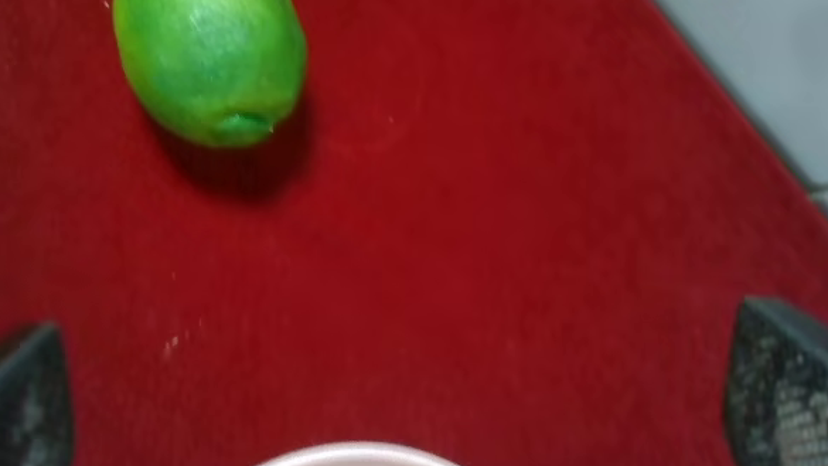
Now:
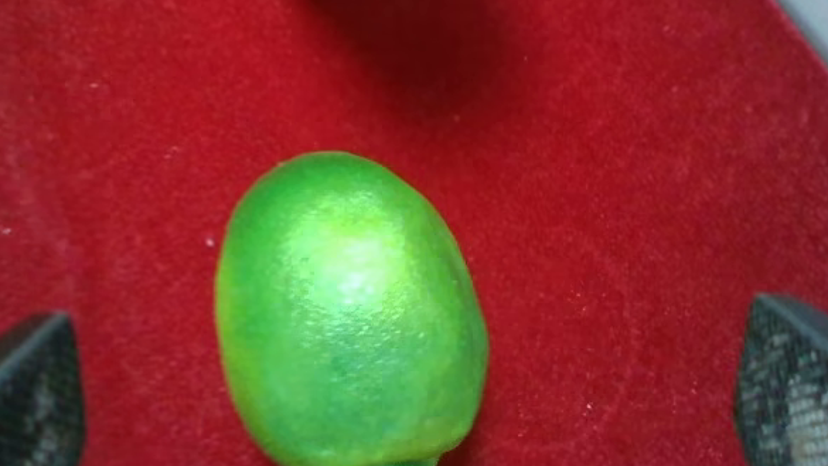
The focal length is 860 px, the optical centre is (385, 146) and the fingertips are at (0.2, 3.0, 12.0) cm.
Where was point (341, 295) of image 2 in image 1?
out of view
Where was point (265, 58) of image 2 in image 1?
out of view
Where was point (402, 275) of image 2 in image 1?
out of view
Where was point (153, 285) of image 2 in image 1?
[66, 34]
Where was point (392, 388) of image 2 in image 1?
[237, 55]
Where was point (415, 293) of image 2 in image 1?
out of view
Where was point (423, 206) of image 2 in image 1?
out of view
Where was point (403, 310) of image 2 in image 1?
[241, 5]
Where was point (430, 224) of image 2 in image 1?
out of view
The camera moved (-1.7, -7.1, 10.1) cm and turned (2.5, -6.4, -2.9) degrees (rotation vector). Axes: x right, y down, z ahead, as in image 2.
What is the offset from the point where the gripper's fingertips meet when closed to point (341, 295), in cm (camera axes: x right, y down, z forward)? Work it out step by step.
Same point in image 1: out of view, so can't triangulate
Estimated depth ≈ 18.5 cm
Right of the camera = (x - centre x) · depth / focal length = (341 - 385) · 18.5 / 860 = -0.9 cm
Down from the camera = (y - centre y) · depth / focal length = (295 - 146) · 18.5 / 860 = 3.2 cm
Offset = (right, down, depth) - fingertips = (-0.9, 3.2, 18.5) - (0.2, 3.0, 12.0) = (-1.1, 0.2, 6.5) cm
Between the fingers? no
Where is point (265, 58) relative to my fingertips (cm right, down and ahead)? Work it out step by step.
Same point in image 1: out of view, so can't triangulate
Estimated depth ≈ 25.7 cm
Right of the camera = (x - centre x) · depth / focal length = (265 - 385) · 25.7 / 860 = -3.6 cm
Down from the camera = (y - centre y) · depth / focal length = (58 - 146) · 25.7 / 860 = -2.6 cm
Offset = (right, down, depth) - fingertips = (-3.6, -2.6, 25.7) - (0.2, 3.0, 12.0) = (-3.8, -5.6, 13.7) cm
Between the fingers? no
